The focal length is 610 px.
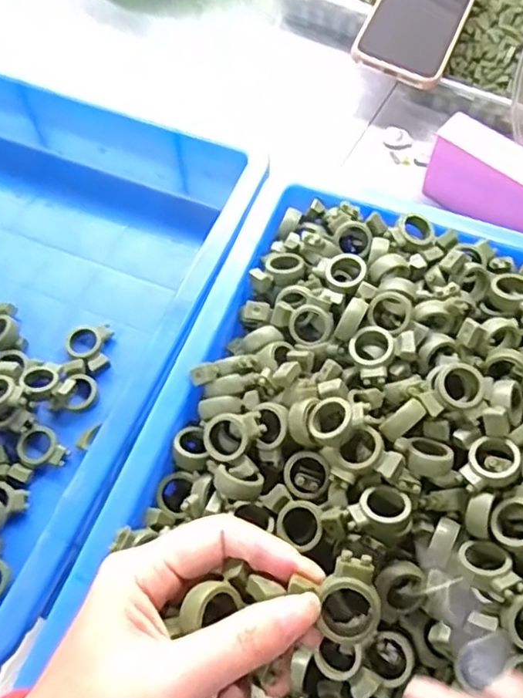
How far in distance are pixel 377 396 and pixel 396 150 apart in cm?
29.3

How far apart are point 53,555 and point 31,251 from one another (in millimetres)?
267

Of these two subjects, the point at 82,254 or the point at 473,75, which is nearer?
the point at 82,254

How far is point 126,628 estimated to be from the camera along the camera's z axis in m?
0.236

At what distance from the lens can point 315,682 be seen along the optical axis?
0.325 meters

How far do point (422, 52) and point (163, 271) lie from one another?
0.939 ft

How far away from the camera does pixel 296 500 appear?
0.336m

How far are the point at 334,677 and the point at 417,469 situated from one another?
0.114m

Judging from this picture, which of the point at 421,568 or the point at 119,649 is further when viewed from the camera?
the point at 421,568

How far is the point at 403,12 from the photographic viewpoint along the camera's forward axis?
53.3 cm

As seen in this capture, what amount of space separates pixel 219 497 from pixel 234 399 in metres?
0.058

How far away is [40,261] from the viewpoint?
19.62 inches

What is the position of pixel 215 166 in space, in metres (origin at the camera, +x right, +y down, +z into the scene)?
(-0.035, -0.140, 0.474)

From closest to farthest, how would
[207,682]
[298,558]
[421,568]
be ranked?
[207,682], [298,558], [421,568]

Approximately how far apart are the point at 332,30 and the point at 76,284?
361 mm

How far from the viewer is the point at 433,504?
330mm

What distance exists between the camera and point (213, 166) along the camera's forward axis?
18.65 inches

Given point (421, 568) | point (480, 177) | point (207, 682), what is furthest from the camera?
point (480, 177)

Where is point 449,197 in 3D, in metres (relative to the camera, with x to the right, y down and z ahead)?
(0.150, -0.121, 0.485)

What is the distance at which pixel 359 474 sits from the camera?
0.330 metres

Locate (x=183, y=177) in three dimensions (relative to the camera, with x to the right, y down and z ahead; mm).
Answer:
(-64, -140, 502)

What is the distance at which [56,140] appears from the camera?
1.721 feet

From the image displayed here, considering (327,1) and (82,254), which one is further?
(327,1)
